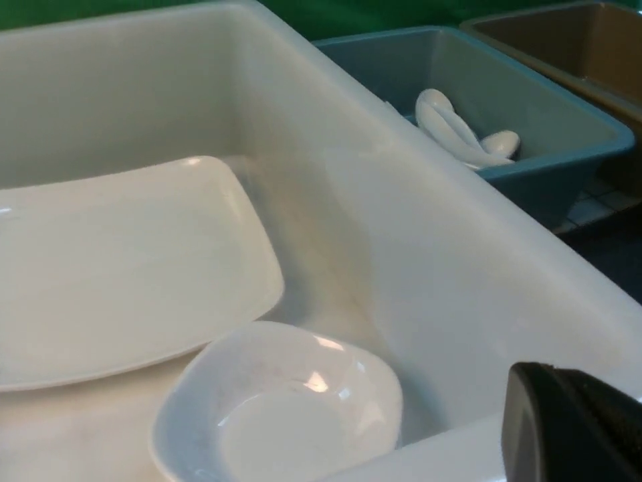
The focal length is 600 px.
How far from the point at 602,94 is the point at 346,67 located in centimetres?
24.5

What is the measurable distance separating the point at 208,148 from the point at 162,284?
0.632 feet

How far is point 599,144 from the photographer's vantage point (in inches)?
17.90

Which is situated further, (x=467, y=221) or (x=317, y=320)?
(x=317, y=320)

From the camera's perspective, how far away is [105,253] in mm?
480

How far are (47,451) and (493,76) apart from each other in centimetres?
50.1

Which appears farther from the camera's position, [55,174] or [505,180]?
[55,174]

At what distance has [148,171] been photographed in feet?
1.85

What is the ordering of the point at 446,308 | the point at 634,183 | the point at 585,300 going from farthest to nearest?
the point at 634,183
the point at 446,308
the point at 585,300

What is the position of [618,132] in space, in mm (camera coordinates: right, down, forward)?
(232, -85, 473)

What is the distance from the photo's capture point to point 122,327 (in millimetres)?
418

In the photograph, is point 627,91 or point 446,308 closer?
point 446,308

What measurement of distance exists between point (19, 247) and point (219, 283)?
16.9 centimetres

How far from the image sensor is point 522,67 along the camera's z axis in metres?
0.57

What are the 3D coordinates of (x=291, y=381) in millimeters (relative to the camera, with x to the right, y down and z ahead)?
(-17, 84, 359)

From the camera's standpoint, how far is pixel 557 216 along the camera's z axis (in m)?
0.50

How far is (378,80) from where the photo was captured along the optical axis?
646mm

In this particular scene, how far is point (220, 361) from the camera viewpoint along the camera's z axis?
1.160 feet

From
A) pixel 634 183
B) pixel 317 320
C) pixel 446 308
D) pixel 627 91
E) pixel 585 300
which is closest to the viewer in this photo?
pixel 585 300

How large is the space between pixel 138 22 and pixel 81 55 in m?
0.05

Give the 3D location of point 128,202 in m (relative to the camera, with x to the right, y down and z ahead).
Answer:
(-0.169, -0.034, 0.534)

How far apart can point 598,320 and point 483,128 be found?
0.42m

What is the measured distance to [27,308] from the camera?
43.2 centimetres
